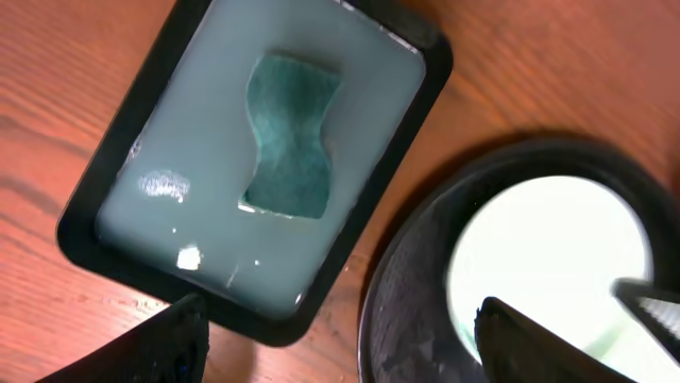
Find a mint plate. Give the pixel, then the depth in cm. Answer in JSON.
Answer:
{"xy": [542, 265], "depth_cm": 32.4}

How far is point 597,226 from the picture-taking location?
331mm

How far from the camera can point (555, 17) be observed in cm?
31.4

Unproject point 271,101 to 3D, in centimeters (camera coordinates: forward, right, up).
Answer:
(26.6, -5.5, 7.0)

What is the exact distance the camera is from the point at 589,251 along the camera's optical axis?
0.332 m

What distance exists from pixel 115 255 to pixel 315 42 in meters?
0.226

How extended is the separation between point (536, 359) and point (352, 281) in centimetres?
24.7

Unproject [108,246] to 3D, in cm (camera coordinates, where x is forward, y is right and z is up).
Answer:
(26.3, -17.9, -4.2)

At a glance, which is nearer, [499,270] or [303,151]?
[303,151]

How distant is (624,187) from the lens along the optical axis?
0.335m

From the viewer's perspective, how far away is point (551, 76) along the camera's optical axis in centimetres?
32.1

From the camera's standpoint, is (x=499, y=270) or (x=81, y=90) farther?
(x=499, y=270)

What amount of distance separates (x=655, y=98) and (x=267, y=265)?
16.17 inches

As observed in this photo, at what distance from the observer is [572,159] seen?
0.322m

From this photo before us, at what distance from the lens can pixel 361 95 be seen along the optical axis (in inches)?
11.21

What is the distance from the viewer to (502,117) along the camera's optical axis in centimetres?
31.7

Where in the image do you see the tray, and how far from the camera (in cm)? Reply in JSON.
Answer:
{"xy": [409, 287], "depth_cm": 31.1}

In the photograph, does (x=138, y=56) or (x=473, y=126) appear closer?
(x=138, y=56)

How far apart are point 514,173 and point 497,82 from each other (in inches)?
3.33
